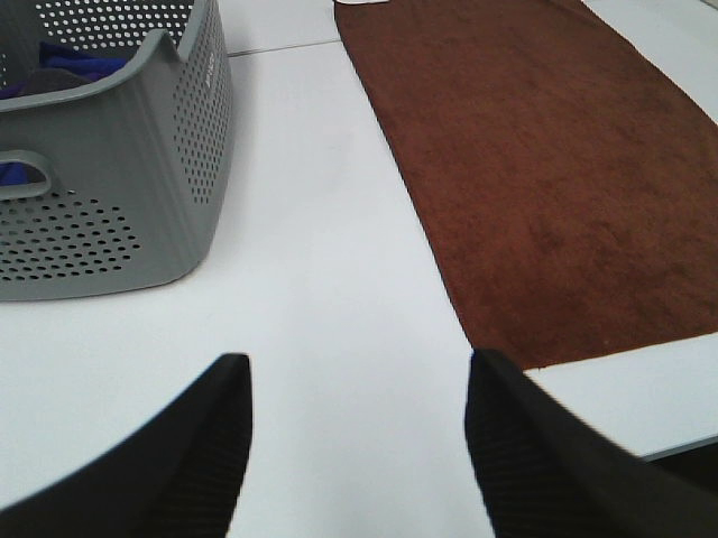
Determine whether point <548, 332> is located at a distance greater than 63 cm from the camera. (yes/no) no
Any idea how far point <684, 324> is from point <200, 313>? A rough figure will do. 37 cm
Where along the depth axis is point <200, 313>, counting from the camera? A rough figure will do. 44 cm
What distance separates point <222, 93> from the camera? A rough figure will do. 53 cm
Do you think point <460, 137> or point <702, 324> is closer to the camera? point <702, 324>
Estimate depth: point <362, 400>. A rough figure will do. 39 cm
